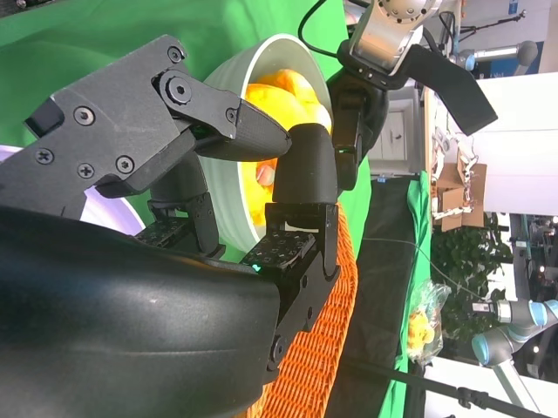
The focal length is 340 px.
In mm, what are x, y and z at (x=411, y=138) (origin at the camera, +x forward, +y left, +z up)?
(2065, -780, 430)

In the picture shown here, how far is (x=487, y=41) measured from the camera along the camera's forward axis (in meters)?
3.643

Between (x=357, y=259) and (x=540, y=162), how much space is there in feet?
5.992

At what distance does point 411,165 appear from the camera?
7.174ft

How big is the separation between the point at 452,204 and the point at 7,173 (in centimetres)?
240.2

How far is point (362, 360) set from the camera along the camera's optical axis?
896 mm

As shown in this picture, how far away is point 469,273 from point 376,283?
3.581m

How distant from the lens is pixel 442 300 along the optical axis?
3.433ft

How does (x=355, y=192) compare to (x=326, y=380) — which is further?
(x=355, y=192)

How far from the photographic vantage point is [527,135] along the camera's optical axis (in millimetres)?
2088

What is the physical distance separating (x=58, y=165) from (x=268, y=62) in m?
0.261

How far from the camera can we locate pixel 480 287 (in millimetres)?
3985

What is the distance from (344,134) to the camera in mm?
372

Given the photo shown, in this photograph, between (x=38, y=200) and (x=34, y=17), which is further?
(x=34, y=17)

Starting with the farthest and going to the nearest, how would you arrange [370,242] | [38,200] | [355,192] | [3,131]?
[370,242], [355,192], [3,131], [38,200]

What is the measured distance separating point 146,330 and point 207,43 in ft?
1.051

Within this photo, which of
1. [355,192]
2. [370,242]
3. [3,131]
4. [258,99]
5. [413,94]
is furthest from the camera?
[413,94]

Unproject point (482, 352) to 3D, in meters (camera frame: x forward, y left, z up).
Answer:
(1.395, -0.829, -0.601)

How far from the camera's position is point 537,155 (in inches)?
84.53

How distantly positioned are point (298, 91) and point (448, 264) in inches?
170.10

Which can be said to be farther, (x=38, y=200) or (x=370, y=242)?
(x=370, y=242)

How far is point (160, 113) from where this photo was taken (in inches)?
4.01

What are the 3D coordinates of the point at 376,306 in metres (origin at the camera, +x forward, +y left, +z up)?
(0.989, -0.271, -0.287)
